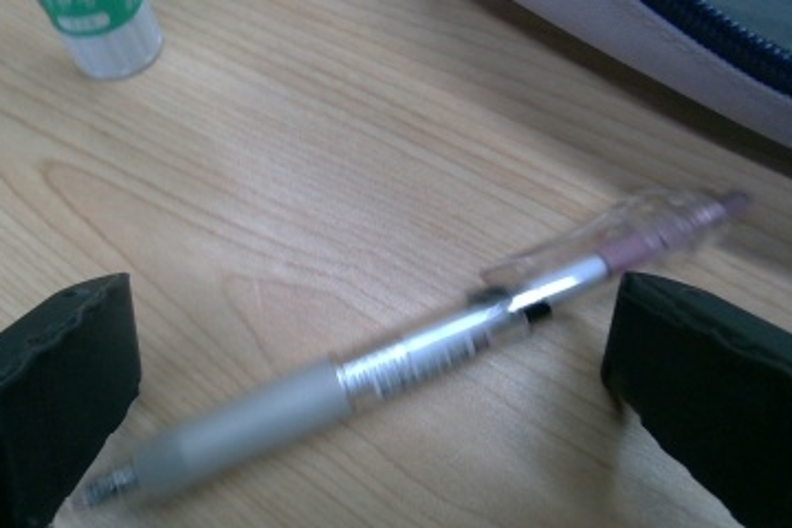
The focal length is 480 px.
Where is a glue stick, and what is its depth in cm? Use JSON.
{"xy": [102, 27], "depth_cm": 11.8}
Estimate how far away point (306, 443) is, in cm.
9.2
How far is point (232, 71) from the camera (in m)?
0.13
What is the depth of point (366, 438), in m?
0.09
